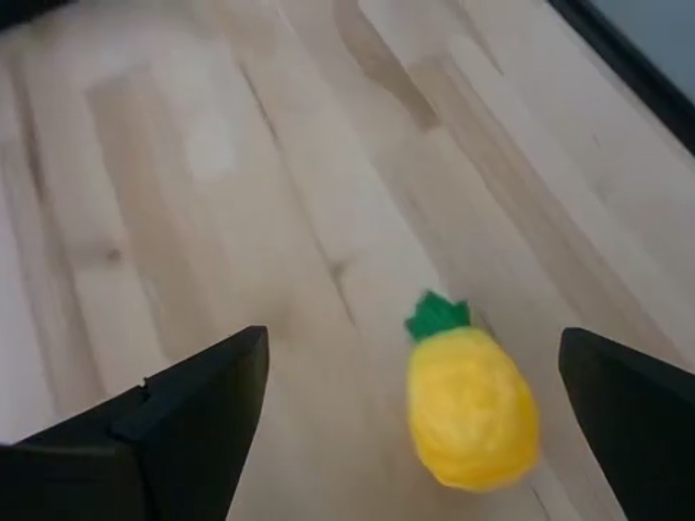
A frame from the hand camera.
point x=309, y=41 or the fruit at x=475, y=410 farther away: Point x=309, y=41
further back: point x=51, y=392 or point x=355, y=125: Point x=355, y=125
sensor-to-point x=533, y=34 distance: 28.1 centimeters
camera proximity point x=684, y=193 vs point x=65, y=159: Point x=684, y=193
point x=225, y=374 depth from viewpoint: 8.2 centimeters
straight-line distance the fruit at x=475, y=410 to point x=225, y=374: 10.2 centimeters
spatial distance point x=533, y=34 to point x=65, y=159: 29.4 centimeters
